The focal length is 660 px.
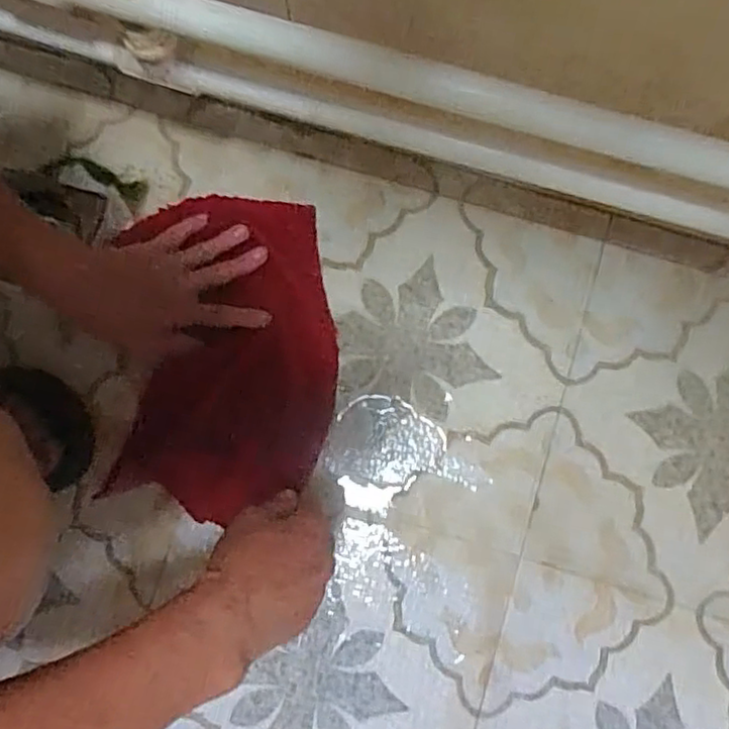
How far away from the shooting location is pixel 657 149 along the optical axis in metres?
0.397

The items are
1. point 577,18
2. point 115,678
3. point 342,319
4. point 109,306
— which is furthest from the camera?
point 342,319

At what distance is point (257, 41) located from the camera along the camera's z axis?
40.5 cm

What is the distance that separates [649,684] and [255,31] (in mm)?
589

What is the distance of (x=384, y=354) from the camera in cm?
60.3

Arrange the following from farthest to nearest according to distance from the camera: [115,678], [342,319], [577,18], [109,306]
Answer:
[342,319]
[109,306]
[577,18]
[115,678]

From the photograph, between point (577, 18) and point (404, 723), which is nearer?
point (577, 18)

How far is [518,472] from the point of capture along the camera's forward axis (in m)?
0.586

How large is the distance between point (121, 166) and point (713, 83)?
1.608 ft

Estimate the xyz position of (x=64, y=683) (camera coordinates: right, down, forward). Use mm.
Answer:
(-131, 139, 288)

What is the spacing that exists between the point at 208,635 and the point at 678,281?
1.640ft

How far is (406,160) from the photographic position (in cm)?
62.1

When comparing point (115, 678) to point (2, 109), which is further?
point (2, 109)

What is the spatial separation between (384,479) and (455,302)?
17.4 centimetres

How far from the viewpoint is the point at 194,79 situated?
0.478 metres

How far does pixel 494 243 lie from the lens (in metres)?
0.612

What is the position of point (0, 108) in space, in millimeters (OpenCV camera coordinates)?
(-336, -236, 609)

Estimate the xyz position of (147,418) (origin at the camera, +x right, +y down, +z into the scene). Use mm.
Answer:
(-190, 48, 581)

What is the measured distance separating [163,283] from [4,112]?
233mm

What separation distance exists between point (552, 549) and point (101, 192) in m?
0.524

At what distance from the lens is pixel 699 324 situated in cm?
59.9

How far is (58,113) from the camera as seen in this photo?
61.6 cm
